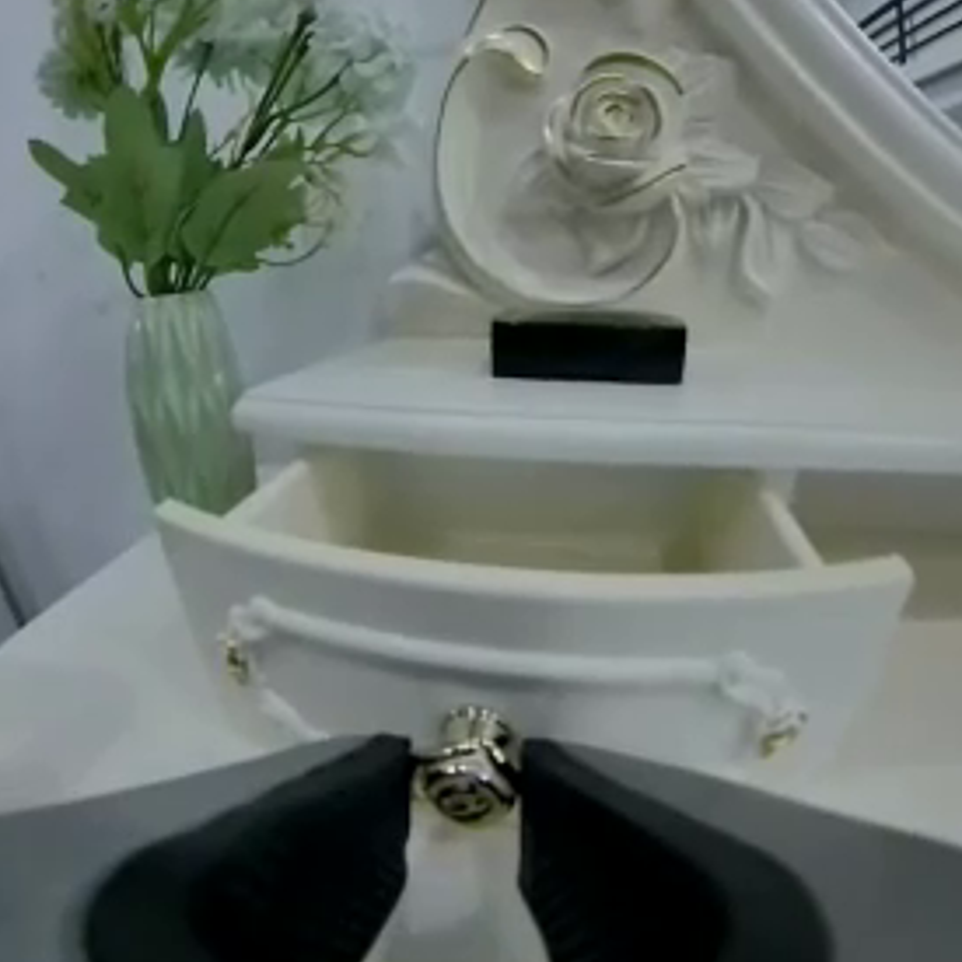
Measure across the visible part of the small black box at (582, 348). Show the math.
True size ≈ 6.4 cm
Opposite edges: (491, 348), (683, 348)
Size in the image = 683 - 491 = 192 px
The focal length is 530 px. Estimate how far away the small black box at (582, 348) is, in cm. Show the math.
Distance = focal length * true size / size in the image = 530 * 6.4 / 192 = 17.7 cm
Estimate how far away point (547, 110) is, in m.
0.216
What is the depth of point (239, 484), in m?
0.247
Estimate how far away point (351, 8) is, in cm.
15.4
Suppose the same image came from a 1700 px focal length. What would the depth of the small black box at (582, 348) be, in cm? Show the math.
Distance = focal length * true size / size in the image = 1700 * 6.4 / 192 = 56.7 cm
